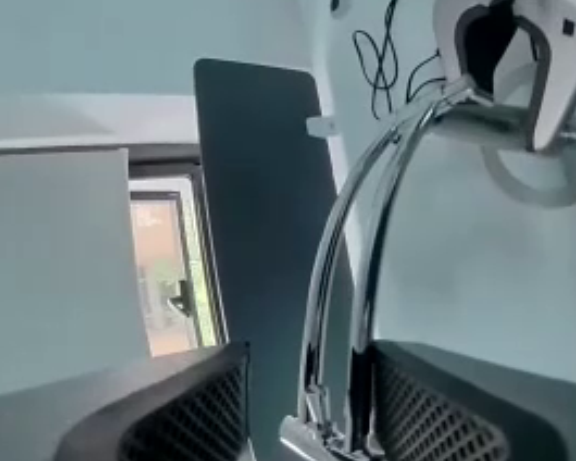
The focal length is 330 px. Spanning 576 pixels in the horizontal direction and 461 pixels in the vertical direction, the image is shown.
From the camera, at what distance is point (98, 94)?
0.485 meters

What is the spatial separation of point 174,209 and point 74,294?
48.6cm

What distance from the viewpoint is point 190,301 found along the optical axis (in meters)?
1.003

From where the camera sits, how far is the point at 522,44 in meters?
0.261

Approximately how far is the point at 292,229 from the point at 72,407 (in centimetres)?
46.7

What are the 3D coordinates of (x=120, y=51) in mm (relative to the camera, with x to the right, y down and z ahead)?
(-306, -308, 504)

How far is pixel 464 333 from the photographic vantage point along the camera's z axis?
15.62 inches

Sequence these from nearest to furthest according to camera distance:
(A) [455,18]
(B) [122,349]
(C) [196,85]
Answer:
(A) [455,18] < (C) [196,85] < (B) [122,349]

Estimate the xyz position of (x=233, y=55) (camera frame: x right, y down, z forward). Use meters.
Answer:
(-0.112, -0.338, 0.584)

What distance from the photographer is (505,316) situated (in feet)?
1.118

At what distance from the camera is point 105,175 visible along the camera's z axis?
653mm

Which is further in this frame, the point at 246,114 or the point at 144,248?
the point at 144,248

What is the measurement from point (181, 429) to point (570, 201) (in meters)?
0.358

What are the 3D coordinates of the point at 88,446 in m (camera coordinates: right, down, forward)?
(-0.041, 0.045, 0.057)

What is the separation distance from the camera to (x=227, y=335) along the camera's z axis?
46.5 centimetres

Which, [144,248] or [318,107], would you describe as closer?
[318,107]

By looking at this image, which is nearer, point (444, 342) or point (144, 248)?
point (444, 342)

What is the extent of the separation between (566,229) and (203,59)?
0.554 meters

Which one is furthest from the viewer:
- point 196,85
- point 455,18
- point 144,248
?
point 144,248

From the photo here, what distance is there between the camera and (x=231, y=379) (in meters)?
0.100

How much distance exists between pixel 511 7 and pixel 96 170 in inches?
29.03

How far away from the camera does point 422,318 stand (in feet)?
1.518

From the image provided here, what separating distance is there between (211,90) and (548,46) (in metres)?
0.467
